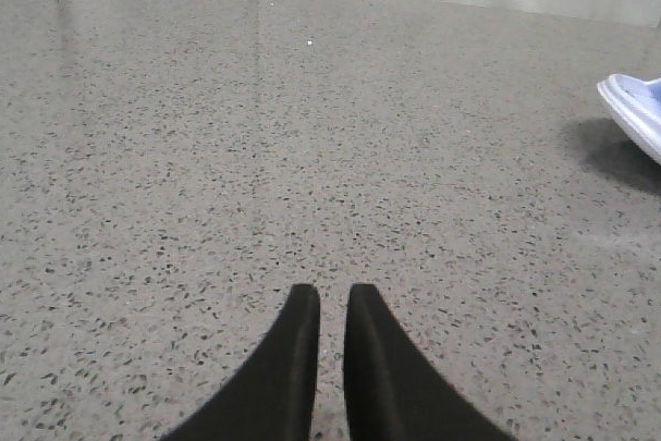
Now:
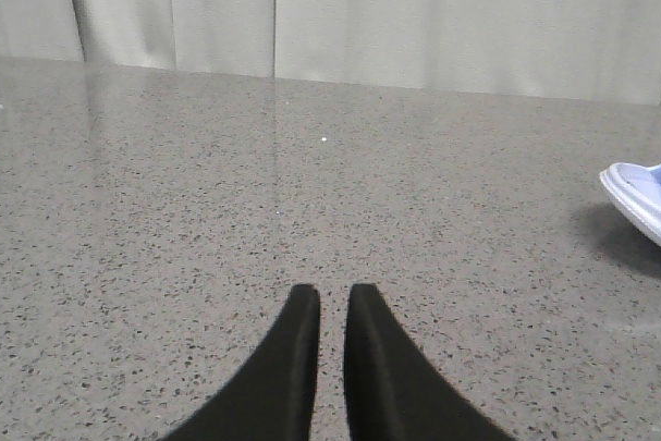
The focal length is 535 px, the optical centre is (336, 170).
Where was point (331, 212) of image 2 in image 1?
[315, 115]
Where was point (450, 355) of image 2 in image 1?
[432, 255]
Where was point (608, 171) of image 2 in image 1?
[606, 81]
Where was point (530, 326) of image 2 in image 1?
[515, 231]
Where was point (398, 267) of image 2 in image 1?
[382, 170]
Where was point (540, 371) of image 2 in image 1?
[523, 274]
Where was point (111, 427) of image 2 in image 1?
[77, 311]
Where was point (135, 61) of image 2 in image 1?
out of view
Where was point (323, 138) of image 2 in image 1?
[309, 42]
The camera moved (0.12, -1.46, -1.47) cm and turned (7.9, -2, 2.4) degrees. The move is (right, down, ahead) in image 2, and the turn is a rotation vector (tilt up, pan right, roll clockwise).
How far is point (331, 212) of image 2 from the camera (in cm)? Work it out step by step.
Match in image 1: (315, 115)
Lens distortion: small
Corrected for the turn = (315, 115) rotated by (-7.9, 2, -2.4) degrees = (333, 189)
Shift in y = 189 - 212 = -23 px
Pixels from centre = 189 - 170 = 19 px
Depth = (focal length * move down - pixels from centre * move ahead) / shift = (535 * (-1.46) - 19 * (-1.47)) / (-23) = (-781.1 - (-27.93)) / (-23) = -753.17 / (-23) = 32.7 cm
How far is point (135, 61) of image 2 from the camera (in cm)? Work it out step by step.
Match in image 1: out of view, so can't triangulate
Estimated depth: about 65.3 cm
